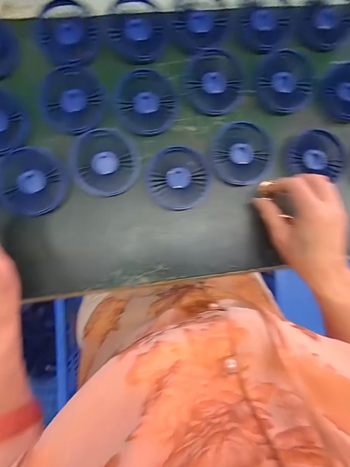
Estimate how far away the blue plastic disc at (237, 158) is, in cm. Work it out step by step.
Opposite edges: (241, 121), (241, 186)
True size ~ 9.3 cm
Size in pixels = 186 - 121 = 65 px
Focal length ~ 240 px
Distance = focal length * true size / size in pixels = 240 * 9.3 / 65 = 34.3 cm
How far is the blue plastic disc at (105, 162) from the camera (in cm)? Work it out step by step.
Opposite edges: (70, 162), (140, 162)
True size ~ 9.7 cm
Size in pixels = 140 - 70 = 70 px
Distance = focal length * true size / size in pixels = 240 * 9.7 / 70 = 33.3 cm
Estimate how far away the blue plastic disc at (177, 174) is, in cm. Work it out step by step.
Opposite edges: (177, 145), (177, 211)
True size ~ 9.2 cm
Size in pixels = 211 - 145 = 66 px
Distance = focal length * true size / size in pixels = 240 * 9.2 / 66 = 33.5 cm
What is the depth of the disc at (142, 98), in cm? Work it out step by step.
Opposite edges: (145, 68), (145, 136)
True size ~ 9.7 cm
Size in pixels = 136 - 68 = 68 px
Distance = focal length * true size / size in pixels = 240 * 9.7 / 68 = 34.2 cm
